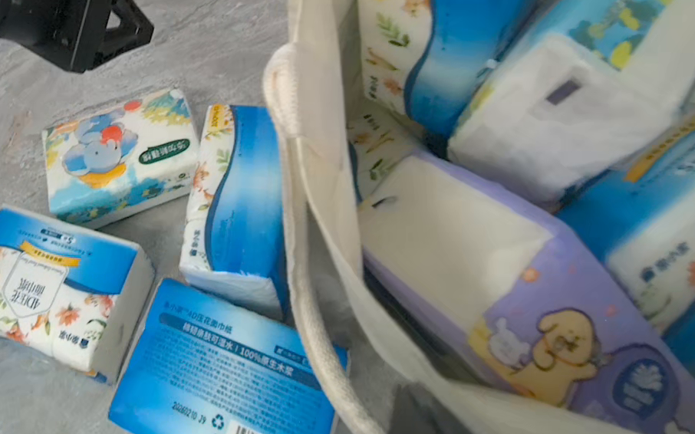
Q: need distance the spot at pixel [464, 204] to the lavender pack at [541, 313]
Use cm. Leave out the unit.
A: 4.9
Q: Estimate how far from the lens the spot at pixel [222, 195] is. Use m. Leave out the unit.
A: 0.372
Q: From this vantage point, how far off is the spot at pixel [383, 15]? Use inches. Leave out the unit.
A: 11.2
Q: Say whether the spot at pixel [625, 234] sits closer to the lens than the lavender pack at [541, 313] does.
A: No.
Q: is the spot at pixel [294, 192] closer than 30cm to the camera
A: Yes.
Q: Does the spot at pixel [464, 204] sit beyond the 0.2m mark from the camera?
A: Yes.
